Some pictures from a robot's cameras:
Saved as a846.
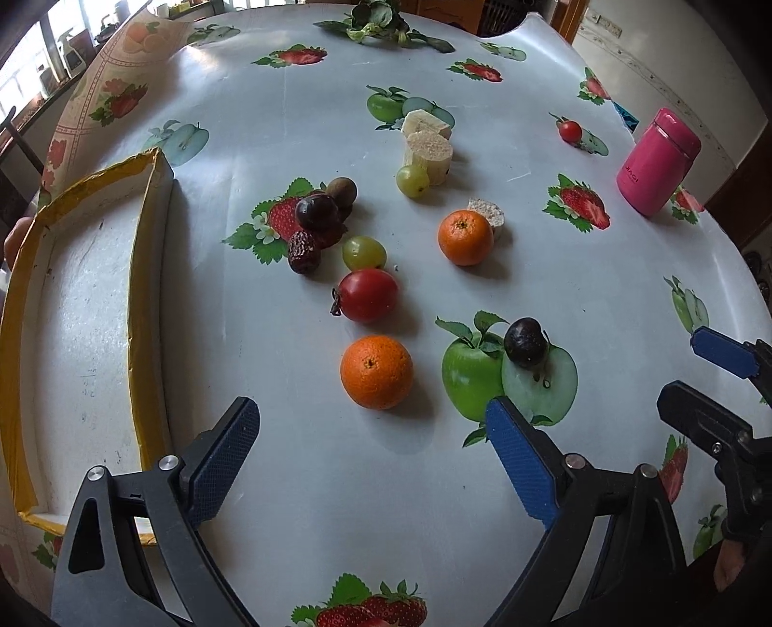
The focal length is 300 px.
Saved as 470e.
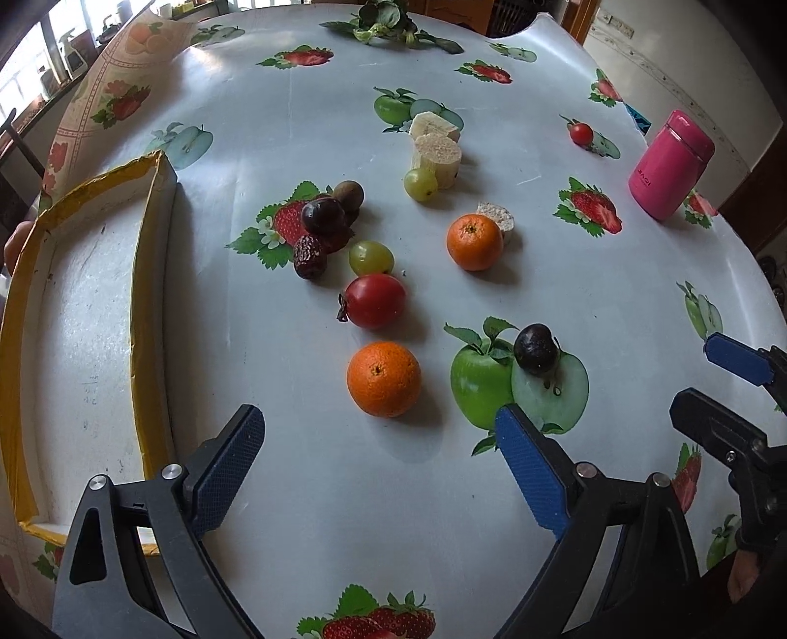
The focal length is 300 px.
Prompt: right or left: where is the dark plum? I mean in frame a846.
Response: Right.

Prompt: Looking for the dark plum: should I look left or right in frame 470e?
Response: Right.

